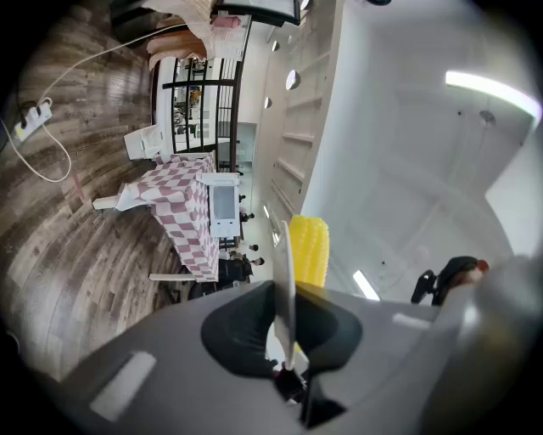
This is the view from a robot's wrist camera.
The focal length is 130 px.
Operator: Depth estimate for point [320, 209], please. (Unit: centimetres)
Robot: 242.9 centimetres
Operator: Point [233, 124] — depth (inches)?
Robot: 47.8 inches
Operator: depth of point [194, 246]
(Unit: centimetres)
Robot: 76.6 centimetres
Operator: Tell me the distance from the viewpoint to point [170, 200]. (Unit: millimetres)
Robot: 526 millimetres
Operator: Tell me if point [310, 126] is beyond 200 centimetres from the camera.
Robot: Yep
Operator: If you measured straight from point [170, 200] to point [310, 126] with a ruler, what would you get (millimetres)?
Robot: 4843 millimetres
